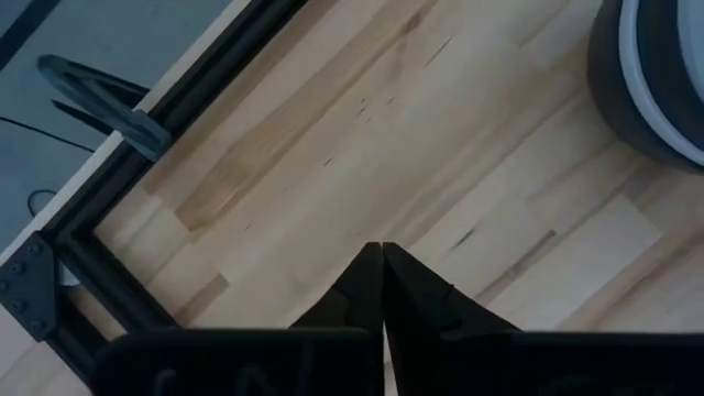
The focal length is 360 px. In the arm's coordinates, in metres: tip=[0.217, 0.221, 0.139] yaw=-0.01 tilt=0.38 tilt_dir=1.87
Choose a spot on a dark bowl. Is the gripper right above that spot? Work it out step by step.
Dark bowl: pixel (618, 94)
Going straight down, the gripper lands at: (393, 229)
Offset right in the image ≈ 0.113 m
Offset up in the image ≈ 0.074 m
Image right, in the arm's axes = (cos(yaw), sin(yaw)) = (cos(-0.01), sin(-0.01)) = (1.000, -0.010)
Image up, in the arm's axes = (-sin(yaw), cos(yaw)) = (0.010, 1.000)
Move = offset right * image right + offset up * image up = 0.113 * (1.000, -0.010) + 0.074 * (0.010, 1.000) = (0.114, 0.073) m
New position = tip + move = (0.217, 0.221) + (0.114, 0.073) = (0.331, 0.294) m
Distance to move = sqrt(0.114^2 + 0.073^2) = 0.135 m
Lined up (within 0.02 m)? 0.135 >= 0.02, so no
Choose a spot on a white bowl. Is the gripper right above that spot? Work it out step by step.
White bowl: pixel (660, 55)
Going straight down, the gripper lands at: (393, 229)
Offset right in the image ≈ 0.112 m
Offset up in the image ≈ 0.081 m
Image right, in the arm's axes = (cos(yaw), sin(yaw)) = (cos(-0.01), sin(-0.01)) = (1.000, -0.010)
Image up, in the arm's axes = (-sin(yaw), cos(yaw)) = (0.010, 1.000)
Move = offset right * image right + offset up * image up = 0.112 * (1.000, -0.010) + 0.081 * (0.010, 1.000) = (0.113, 0.080) m
New position = tip + move = (0.217, 0.221) + (0.113, 0.080) = (0.330, 0.301) m
Distance to move = sqrt(0.113^2 + 0.080^2) = 0.138 m
Lined up (within 0.02 m)? 0.138 >= 0.02, so no
